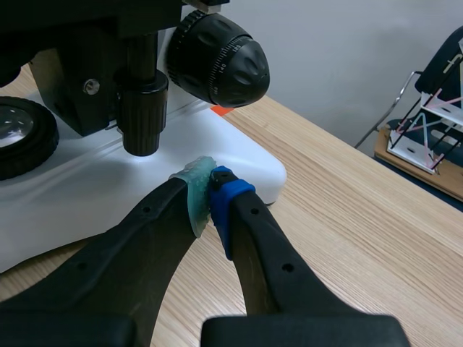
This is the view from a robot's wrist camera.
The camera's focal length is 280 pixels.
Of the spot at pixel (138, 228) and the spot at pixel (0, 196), the spot at pixel (0, 196) is lower.
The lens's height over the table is 21.1 centimetres.
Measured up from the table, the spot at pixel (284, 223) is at 0.0 centimetres.
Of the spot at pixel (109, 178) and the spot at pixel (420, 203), the spot at pixel (420, 203) is lower.
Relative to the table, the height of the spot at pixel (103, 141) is 7.2 centimetres.
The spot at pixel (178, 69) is 12.0 centimetres above the table.
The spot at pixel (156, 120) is 11.3 centimetres above the table.
